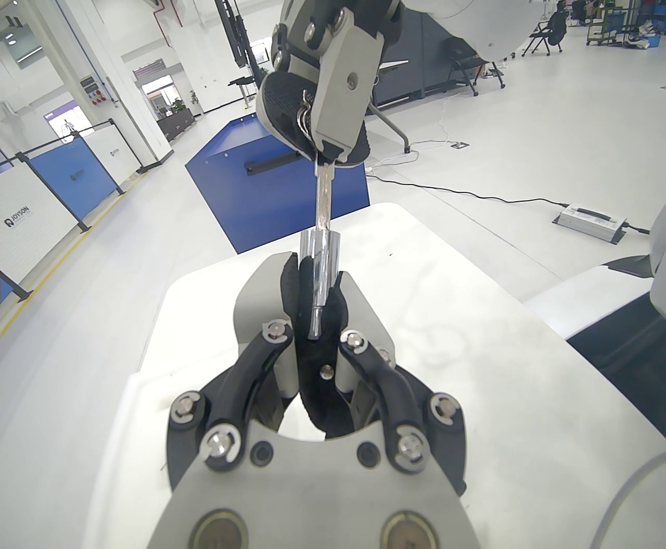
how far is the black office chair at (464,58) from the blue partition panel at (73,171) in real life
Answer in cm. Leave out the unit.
583.2
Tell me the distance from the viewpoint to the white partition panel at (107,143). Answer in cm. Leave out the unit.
419.5
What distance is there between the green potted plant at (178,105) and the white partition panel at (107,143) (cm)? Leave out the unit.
236.7
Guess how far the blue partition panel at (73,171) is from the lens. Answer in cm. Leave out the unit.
337.2
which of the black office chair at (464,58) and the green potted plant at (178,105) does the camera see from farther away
green potted plant
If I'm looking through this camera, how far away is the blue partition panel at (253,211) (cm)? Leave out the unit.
64.4
